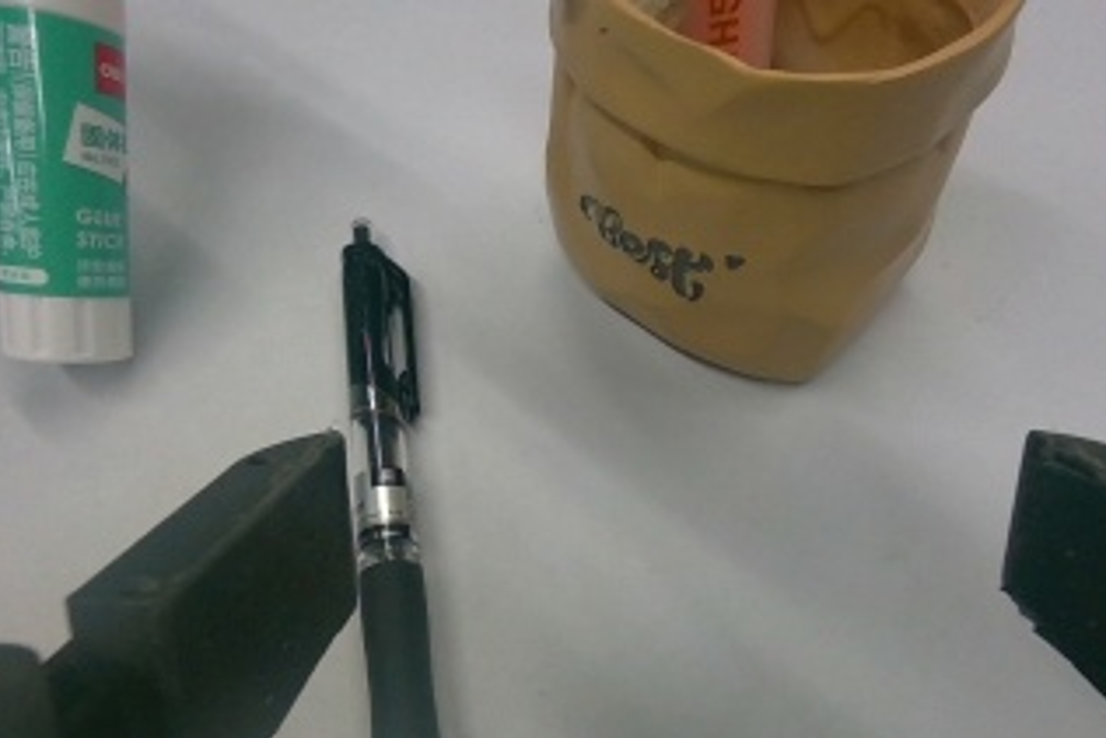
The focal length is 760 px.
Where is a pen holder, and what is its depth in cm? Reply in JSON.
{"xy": [743, 229], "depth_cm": 12.8}
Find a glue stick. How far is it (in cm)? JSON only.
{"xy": [54, 180], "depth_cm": 15.9}
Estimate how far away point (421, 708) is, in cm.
12.9
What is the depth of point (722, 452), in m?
0.159
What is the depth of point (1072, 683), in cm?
13.1
